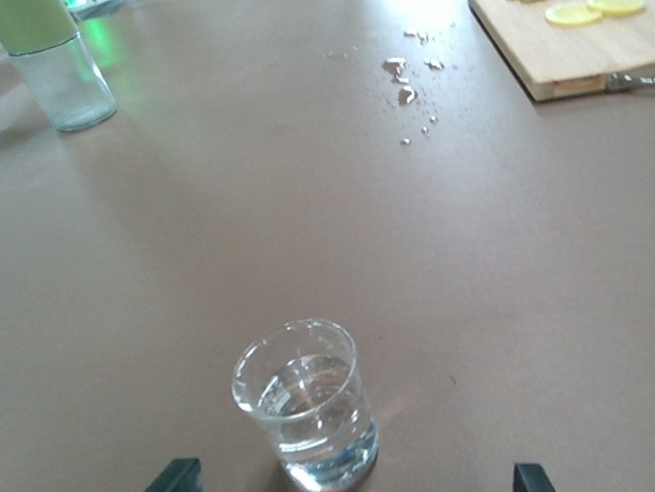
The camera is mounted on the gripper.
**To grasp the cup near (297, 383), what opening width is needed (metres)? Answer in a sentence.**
A gripper closing on the cup near (297, 383) needs an opening of about 0.04 metres.

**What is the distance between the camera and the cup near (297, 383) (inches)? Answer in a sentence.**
The camera is separated from the cup near (297, 383) by 9 inches.

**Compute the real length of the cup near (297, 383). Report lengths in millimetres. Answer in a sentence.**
In the real world, the longest dimension of the cup near (297, 383) is about 71 millimetres.

